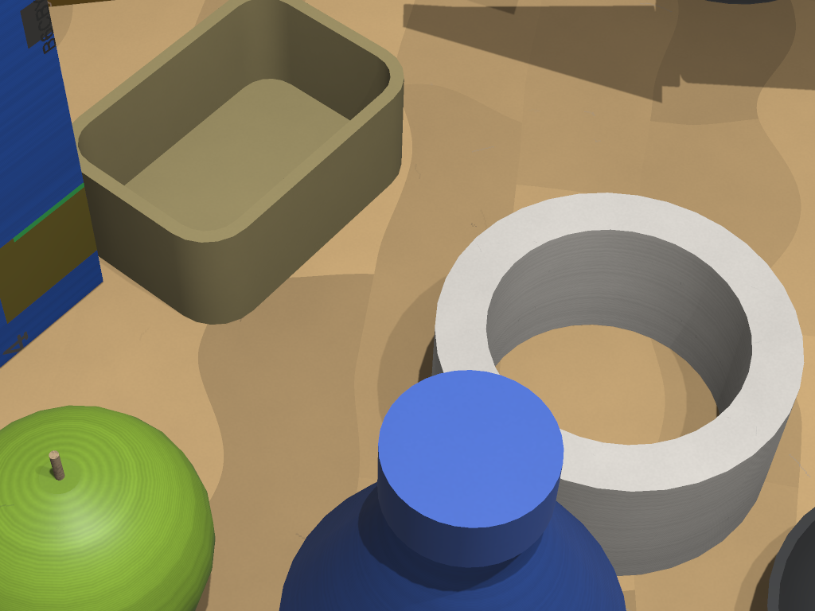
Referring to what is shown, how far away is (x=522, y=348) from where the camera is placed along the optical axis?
52.9 cm

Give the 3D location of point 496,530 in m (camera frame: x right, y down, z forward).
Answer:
(0.014, 0.035, 0.260)

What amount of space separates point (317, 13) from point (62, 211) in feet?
0.386

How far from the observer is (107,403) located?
51.3 cm

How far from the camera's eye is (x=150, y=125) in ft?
1.824

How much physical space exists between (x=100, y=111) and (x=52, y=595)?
0.588 ft

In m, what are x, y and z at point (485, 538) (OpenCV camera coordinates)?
(0.012, 0.037, 0.262)

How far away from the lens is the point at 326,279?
0.544m

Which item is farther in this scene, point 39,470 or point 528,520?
point 39,470

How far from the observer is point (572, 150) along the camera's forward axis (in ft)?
1.906

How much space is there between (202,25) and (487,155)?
10.7cm

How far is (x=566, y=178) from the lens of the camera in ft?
1.880

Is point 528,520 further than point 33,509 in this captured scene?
No

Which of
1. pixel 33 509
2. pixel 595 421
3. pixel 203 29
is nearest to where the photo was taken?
pixel 33 509

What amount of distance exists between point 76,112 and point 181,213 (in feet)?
0.209

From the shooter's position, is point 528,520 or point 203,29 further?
point 203,29

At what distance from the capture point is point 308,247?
54.4 centimetres

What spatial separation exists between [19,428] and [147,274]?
10.8cm

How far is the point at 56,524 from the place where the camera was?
16.23 inches

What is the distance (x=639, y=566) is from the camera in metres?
0.477

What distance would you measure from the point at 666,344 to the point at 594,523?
9.2cm

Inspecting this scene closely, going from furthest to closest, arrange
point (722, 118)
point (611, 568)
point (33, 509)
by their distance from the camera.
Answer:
point (722, 118)
point (33, 509)
point (611, 568)

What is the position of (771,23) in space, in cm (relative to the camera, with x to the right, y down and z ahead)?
(13.6, -10.6, 62.2)
